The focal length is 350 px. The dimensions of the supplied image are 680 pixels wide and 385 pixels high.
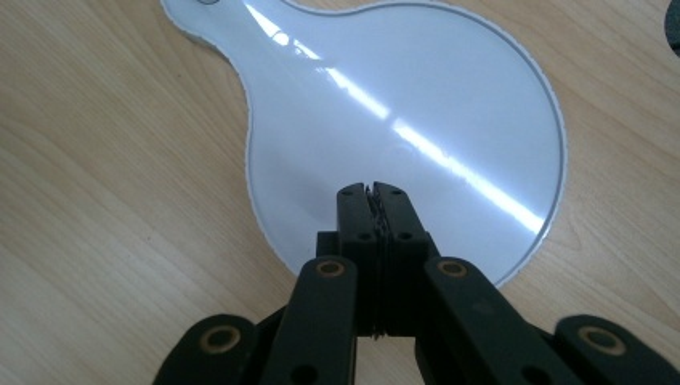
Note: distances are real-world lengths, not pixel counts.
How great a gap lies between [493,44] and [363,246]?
155mm

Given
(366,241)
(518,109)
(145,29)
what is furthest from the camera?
(145,29)

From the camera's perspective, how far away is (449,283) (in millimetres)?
67

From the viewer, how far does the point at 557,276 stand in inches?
7.61

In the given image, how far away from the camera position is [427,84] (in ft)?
0.615

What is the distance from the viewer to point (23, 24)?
0.715 ft

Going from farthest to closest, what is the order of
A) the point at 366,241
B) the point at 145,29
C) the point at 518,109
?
the point at 145,29, the point at 518,109, the point at 366,241

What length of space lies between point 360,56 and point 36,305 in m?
0.259

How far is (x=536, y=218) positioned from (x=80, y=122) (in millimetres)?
274

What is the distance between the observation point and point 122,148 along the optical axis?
8.47 inches

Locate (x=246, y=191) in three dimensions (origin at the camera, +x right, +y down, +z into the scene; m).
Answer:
(-0.056, 0.000, 0.208)

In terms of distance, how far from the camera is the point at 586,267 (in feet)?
0.629

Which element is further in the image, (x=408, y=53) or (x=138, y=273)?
(x=138, y=273)

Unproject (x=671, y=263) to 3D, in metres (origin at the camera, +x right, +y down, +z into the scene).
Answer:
(0.179, 0.039, 0.187)

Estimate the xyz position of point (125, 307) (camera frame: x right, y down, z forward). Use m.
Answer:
(-0.136, 0.073, 0.220)

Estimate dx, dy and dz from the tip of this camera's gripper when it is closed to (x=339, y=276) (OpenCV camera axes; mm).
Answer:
(-9, 10, -43)

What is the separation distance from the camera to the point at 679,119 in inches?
7.28

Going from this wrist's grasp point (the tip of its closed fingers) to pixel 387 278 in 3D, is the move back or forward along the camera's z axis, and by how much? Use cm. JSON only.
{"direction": "back", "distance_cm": 3.2}

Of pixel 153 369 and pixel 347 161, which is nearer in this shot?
pixel 347 161

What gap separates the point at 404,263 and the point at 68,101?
242 mm

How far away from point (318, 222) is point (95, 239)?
0.146 m

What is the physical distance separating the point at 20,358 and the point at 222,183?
0.598 feet

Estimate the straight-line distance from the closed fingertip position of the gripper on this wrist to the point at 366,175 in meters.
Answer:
0.082

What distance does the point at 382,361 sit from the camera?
205mm

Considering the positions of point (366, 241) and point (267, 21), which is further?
point (267, 21)

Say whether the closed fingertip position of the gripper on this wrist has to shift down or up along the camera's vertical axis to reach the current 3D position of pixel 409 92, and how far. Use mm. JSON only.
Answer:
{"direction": "up", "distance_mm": 61}

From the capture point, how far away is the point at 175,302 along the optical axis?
0.216m
